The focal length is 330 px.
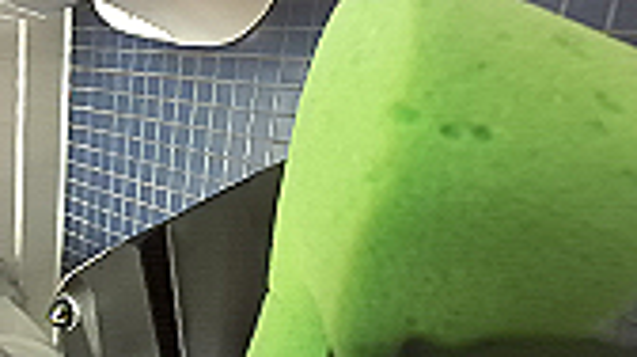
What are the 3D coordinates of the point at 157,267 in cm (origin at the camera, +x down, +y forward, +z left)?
(11.9, 45.6, 21.0)

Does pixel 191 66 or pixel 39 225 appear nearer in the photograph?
pixel 191 66

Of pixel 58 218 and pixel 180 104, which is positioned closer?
pixel 180 104

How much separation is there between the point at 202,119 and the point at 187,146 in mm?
74

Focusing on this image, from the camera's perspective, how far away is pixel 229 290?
0.408m

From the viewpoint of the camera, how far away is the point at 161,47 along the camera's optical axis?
75.1cm

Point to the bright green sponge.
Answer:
[456, 191]

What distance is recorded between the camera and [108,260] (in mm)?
476

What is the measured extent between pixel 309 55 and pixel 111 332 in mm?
536

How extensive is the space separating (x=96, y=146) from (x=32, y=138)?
177 millimetres

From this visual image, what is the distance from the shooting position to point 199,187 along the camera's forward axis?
0.739 meters

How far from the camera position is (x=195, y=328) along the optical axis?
1.403 feet

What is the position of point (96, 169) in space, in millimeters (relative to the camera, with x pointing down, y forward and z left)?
(-34, 889, 573)

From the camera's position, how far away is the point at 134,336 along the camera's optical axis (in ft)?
1.444

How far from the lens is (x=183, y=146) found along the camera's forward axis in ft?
2.453

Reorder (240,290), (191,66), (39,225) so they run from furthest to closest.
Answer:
(39,225)
(191,66)
(240,290)

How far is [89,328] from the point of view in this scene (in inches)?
19.05

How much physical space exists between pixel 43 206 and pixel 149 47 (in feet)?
1.871

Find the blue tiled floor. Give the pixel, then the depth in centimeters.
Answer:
(172, 142), 76.2 centimeters
